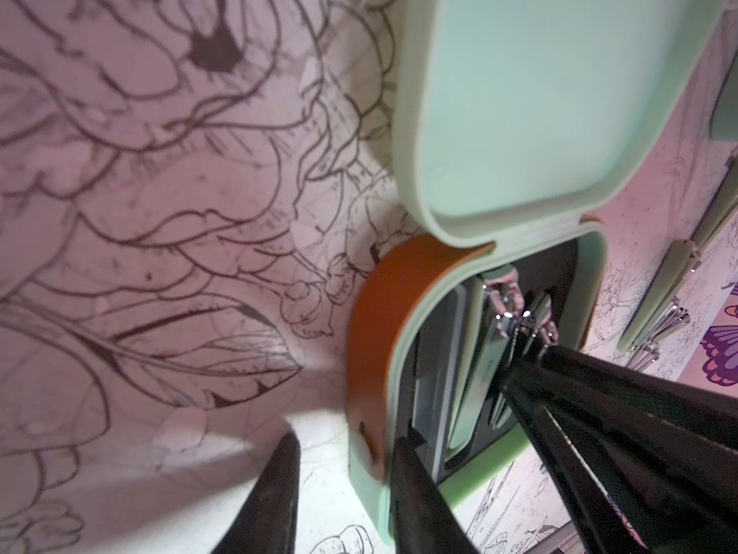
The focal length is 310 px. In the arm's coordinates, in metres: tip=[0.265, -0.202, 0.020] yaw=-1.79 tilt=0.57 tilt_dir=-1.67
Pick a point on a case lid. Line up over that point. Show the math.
Case lid: at (540, 88)
Spot straight below the gripper: (345, 453)
Offset right in the picture ≈ 0.038 m
Offset up in the picture ≈ 0.091 m
Picture right, in the arm's axes = (cos(yaw), sin(yaw)) = (cos(-1.79), sin(-1.79)) = (-0.217, -0.976)
Picture up, in the arm's axes = (-sin(yaw), cos(yaw)) = (0.976, -0.217)
Move = offset right · picture right + offset up · picture up = 0.038 · (-0.217, -0.976) + 0.091 · (0.976, -0.217) = (0.081, -0.057) m
New position = tip + move = (0.265, -0.202) + (0.081, -0.057) = (0.346, -0.259) m
Length of the move = √(0.081² + (-0.057)²) = 0.099 m
Lined up before the move (within 0.02 m)? 0.099 ≥ 0.02, so no
